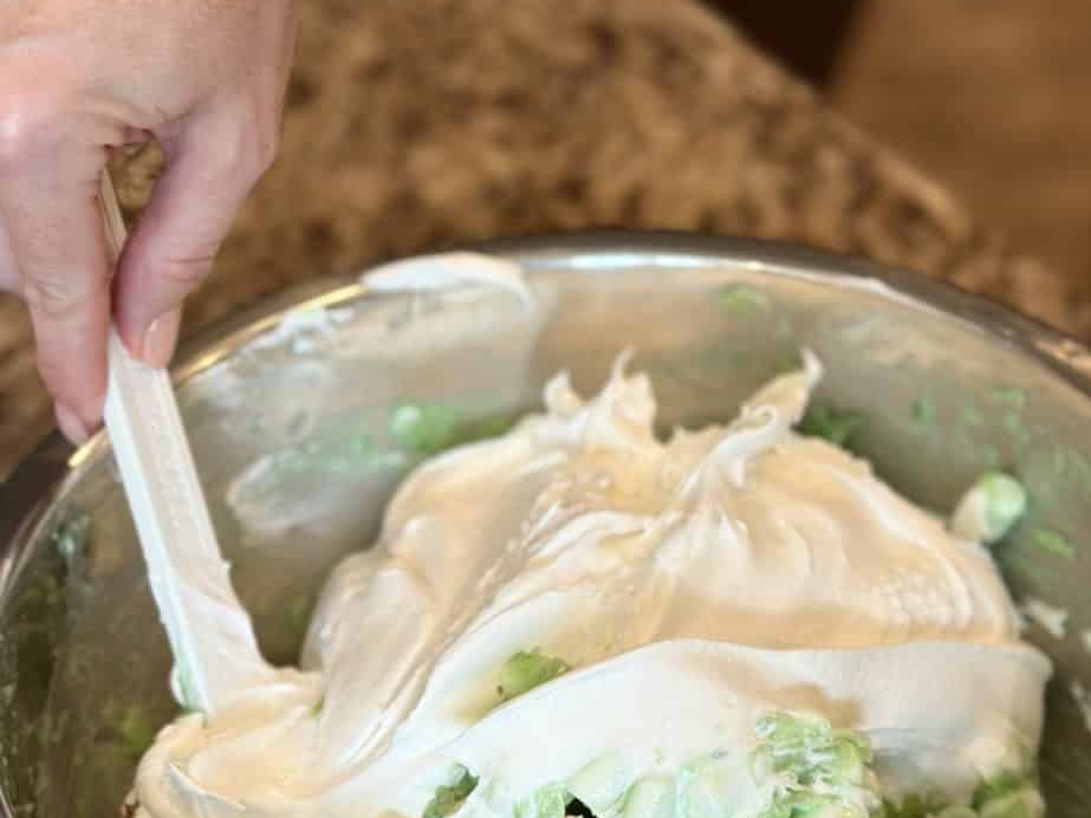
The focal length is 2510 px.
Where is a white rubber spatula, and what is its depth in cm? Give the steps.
Pixel: (177, 524)
Endpoints: (104, 175), (223, 702)
Span in pixels = √((223 − 104)² + (702 − 175)²) = 540 px
True span ≈ 13.3 cm
Depth = focal length × true span ÷ span in pixels = 2510 × 13.3 ÷ 540 = 61.8 cm
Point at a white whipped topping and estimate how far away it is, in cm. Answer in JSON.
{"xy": [637, 642], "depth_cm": 61.5}
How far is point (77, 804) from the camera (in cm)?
62.7
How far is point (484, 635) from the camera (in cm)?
61.1
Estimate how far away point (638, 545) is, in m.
0.632
